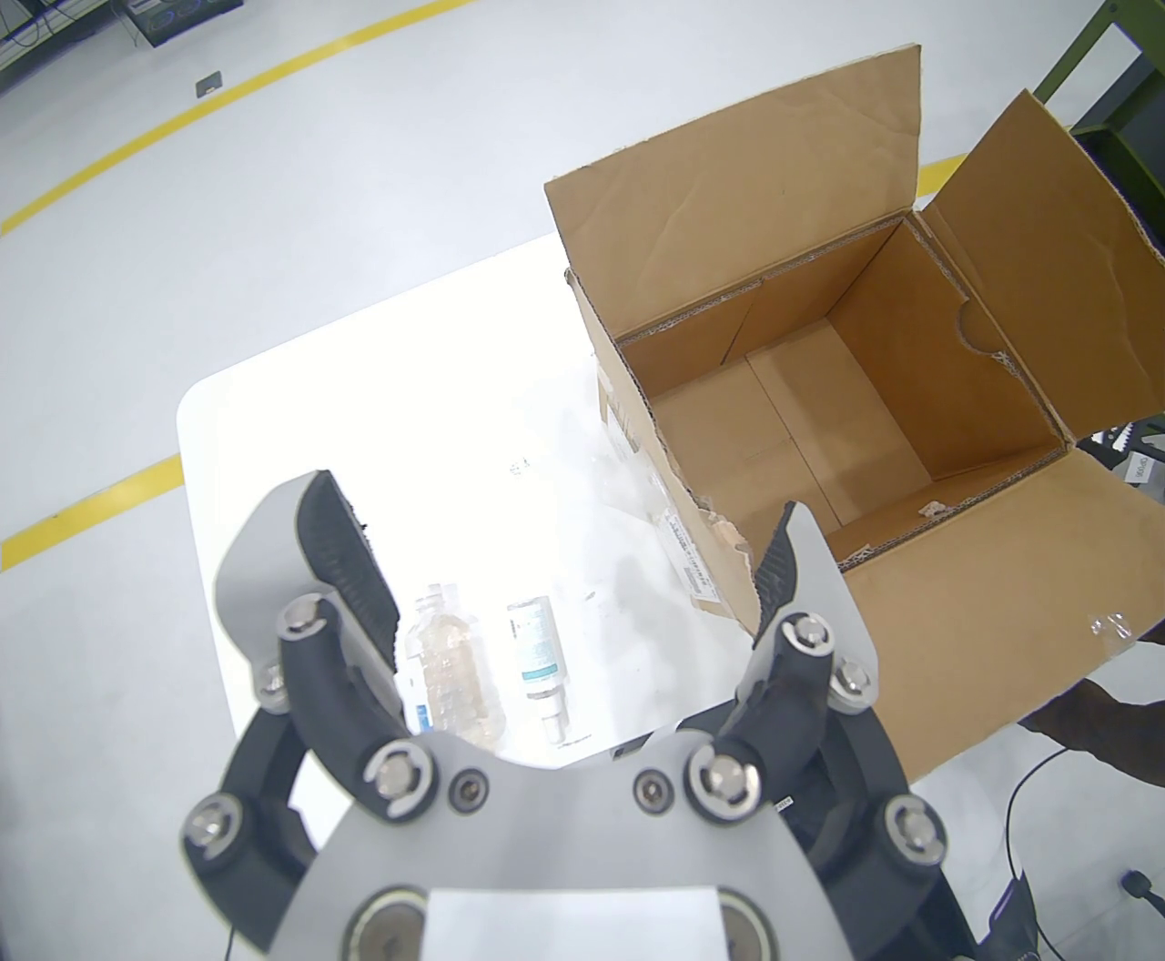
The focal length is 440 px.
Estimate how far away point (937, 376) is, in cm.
41.0
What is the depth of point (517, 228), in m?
1.204
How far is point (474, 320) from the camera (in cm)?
54.7
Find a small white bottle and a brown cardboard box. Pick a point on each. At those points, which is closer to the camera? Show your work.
Small white bottle: pixel (531, 619), depth ≈ 43.8 cm
Brown cardboard box: pixel (795, 335), depth ≈ 50.1 cm
Compare the depths: 43.8 < 50.1
Answer: small white bottle
